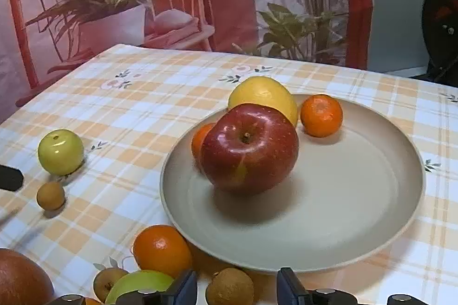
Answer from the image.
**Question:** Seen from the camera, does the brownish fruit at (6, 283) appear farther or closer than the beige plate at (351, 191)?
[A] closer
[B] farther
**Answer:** A

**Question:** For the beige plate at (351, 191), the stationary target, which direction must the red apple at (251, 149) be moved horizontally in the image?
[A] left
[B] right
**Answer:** B

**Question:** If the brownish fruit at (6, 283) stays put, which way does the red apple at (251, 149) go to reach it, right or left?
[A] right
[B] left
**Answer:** B

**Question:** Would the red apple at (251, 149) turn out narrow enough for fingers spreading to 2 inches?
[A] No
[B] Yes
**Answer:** A

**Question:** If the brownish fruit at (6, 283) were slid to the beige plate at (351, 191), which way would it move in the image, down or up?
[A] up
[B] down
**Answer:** A

